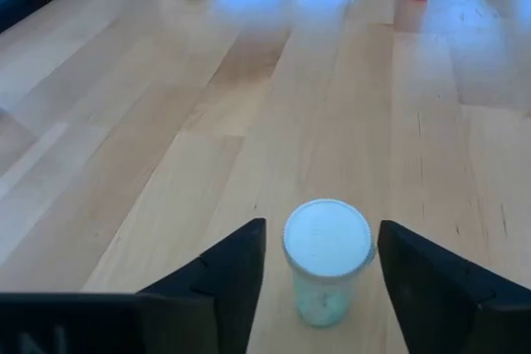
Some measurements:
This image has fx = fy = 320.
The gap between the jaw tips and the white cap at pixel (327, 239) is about 14 millimeters.
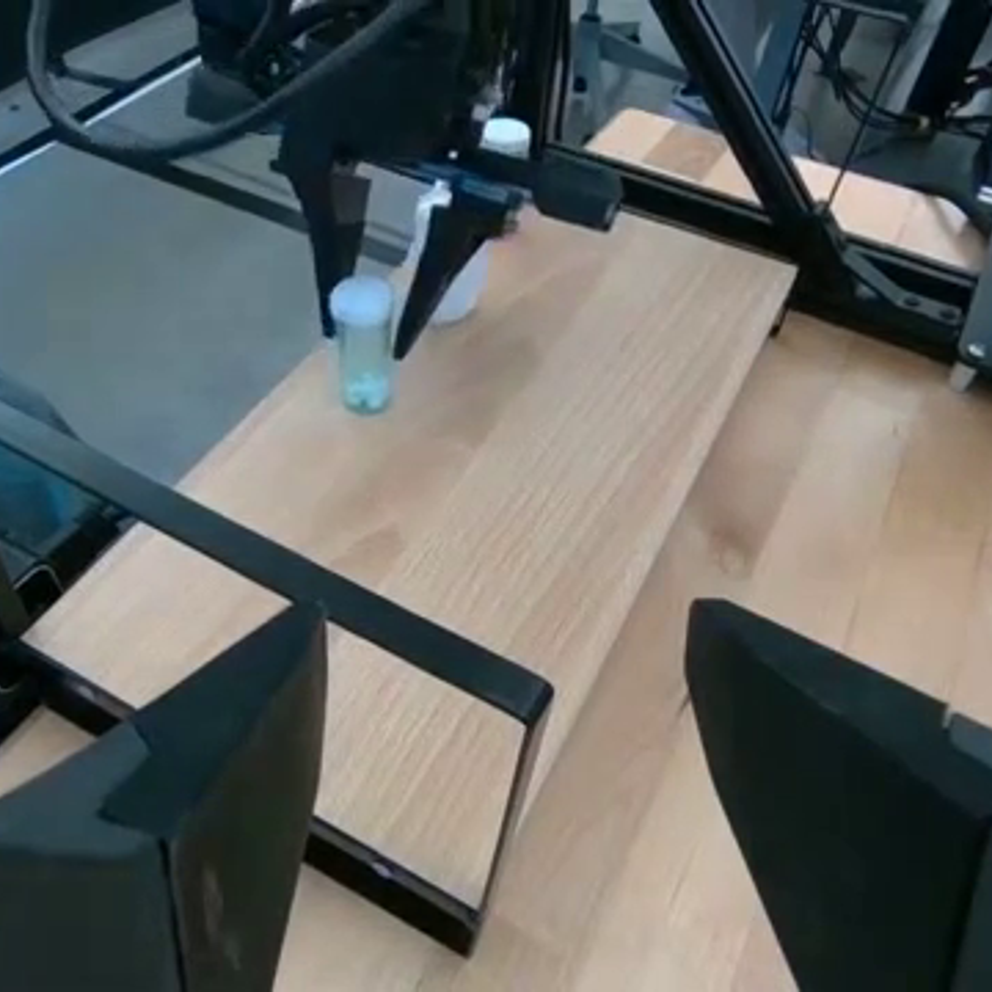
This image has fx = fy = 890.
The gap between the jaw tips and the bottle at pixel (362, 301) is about 295 millimeters.
